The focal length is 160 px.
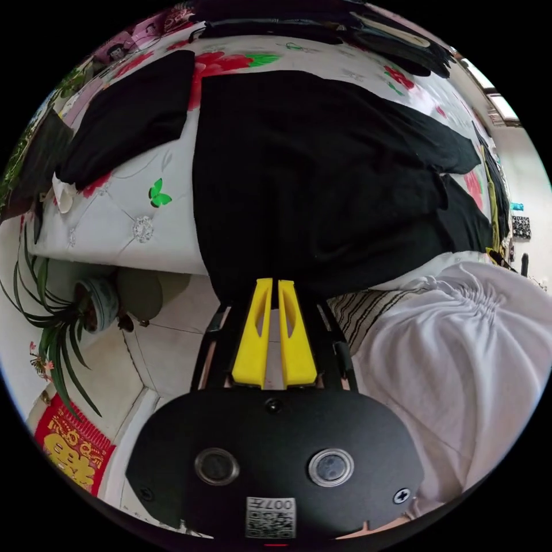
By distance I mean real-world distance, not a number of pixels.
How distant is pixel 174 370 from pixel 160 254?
1409mm

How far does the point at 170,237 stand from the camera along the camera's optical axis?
0.14m

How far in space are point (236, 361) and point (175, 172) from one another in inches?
7.40

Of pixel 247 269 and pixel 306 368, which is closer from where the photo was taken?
pixel 306 368

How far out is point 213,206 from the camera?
13.7cm

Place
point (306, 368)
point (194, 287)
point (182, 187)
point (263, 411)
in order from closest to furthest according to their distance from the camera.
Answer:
point (263, 411) → point (306, 368) → point (182, 187) → point (194, 287)

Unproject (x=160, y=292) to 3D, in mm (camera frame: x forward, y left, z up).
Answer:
(546, 467, -52)

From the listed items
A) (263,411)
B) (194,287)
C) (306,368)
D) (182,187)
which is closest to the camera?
(263,411)

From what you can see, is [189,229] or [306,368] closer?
[306,368]

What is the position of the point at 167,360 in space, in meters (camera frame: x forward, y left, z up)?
(1.043, 0.901, -0.659)

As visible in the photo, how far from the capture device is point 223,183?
0.13 metres

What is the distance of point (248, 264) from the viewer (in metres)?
0.15

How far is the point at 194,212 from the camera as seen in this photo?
0.14 meters

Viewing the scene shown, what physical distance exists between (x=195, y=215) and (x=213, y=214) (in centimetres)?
1.9

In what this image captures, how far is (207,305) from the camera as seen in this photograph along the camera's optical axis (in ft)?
3.06

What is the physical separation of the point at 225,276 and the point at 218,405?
0.13m

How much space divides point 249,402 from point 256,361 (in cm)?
2.1

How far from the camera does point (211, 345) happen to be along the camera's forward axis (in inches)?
2.81

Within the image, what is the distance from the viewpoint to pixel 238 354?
0.07 m

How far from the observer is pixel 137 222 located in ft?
0.44

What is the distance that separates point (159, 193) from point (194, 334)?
3.502ft

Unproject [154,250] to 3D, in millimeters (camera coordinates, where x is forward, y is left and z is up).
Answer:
(147, 136, 32)

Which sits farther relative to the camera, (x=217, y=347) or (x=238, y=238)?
(x=238, y=238)
